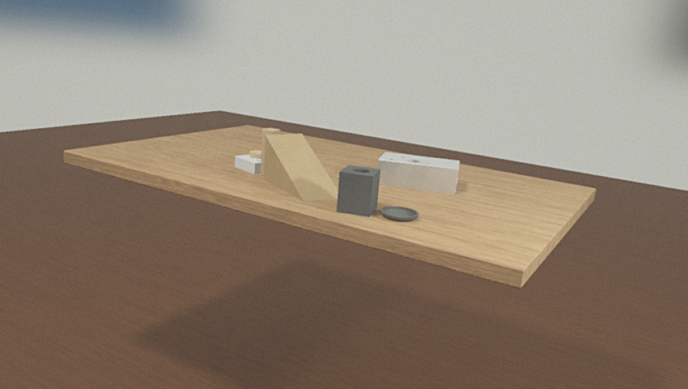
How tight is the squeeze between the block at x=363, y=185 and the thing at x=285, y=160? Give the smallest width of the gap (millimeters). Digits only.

37

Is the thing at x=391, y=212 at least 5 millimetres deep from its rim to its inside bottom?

yes

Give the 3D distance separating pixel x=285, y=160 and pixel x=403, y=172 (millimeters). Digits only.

255

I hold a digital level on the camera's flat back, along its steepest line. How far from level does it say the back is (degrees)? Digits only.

75

